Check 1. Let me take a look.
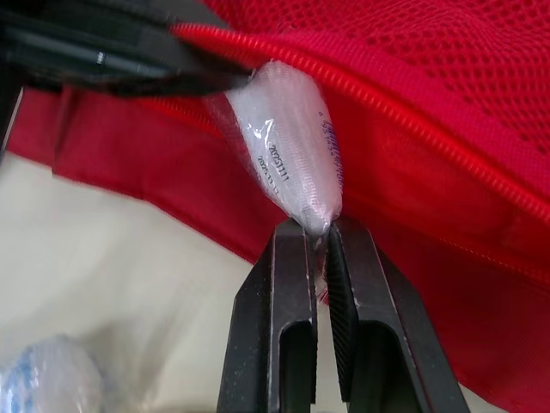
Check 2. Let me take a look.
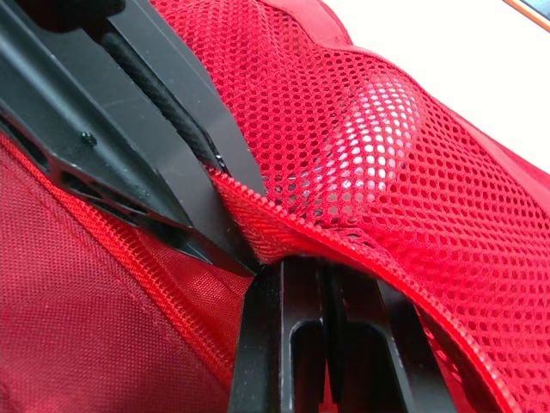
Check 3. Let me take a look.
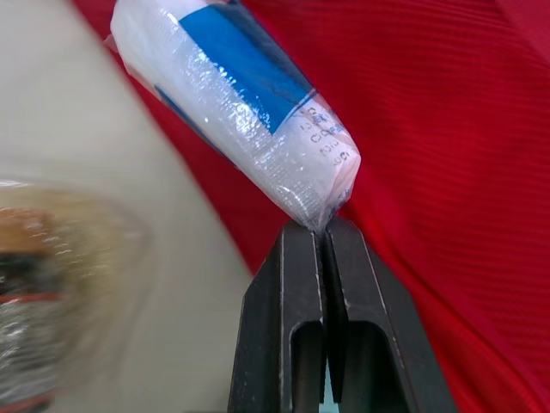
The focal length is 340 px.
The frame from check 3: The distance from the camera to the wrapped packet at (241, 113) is 0.082 m.
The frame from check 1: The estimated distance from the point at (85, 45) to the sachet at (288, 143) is 0.052 m.
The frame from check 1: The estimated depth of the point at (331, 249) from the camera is 0.080 m.
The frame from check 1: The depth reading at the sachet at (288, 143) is 0.082 m.
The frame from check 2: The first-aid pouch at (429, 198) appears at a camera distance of 0.105 m.
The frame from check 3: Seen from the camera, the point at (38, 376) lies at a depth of 0.101 m.
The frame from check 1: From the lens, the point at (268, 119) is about 0.084 m away.
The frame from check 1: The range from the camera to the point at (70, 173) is 0.149 m.
